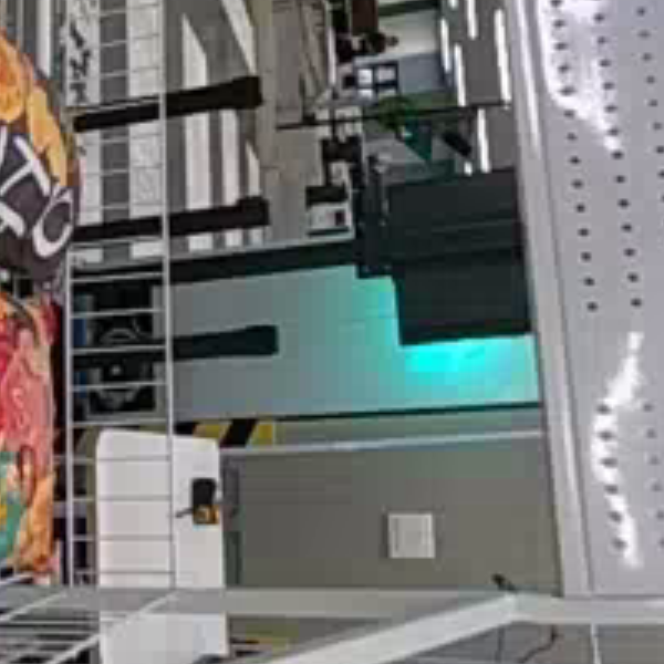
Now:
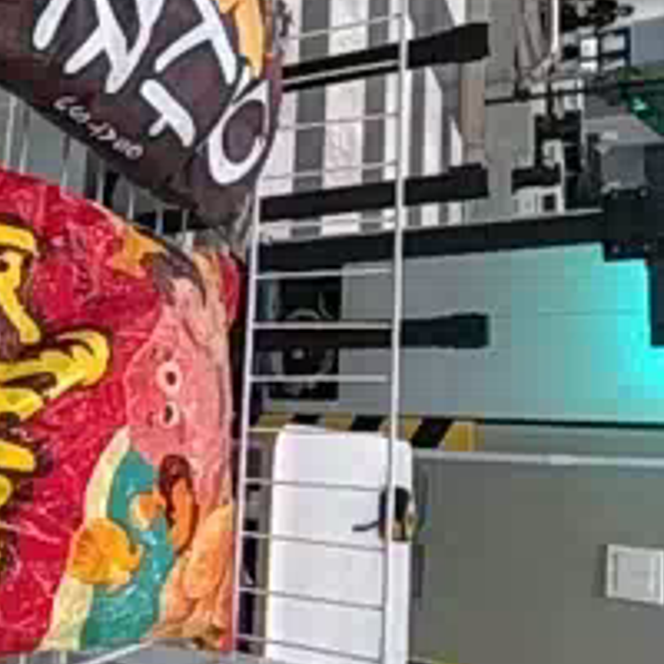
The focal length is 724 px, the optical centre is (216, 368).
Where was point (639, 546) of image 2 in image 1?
[411, 511]
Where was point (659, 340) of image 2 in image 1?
[405, 341]
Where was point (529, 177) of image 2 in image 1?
[321, 194]
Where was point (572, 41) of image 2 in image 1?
[350, 71]
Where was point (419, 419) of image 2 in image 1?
[228, 421]
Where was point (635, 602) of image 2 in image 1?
[412, 559]
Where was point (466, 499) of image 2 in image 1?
[272, 487]
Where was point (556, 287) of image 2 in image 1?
[334, 298]
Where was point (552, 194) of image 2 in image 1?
[341, 209]
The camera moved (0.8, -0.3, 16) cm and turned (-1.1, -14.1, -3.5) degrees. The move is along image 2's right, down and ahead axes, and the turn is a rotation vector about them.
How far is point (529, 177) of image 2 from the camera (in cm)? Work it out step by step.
In image 1: (321, 194)
Lens distortion: small
Corrected for the turn = (321, 194) rotated by (1.1, 14.1, 3.5) degrees = (527, 179)
Shift in x = 527 − 529 = -2 px, too small to triangulate
Depth by eye ≈ 789.8 cm
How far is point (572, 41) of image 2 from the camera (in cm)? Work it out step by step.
In image 1: (350, 71)
Lens distortion: small
Corrected for the turn = (350, 71) rotated by (1.1, 14.1, 3.5) degrees = (570, 44)
Shift in y = 44 − 41 = 3 px, too small to triangulate
Depth by eye ≈ 771.6 cm
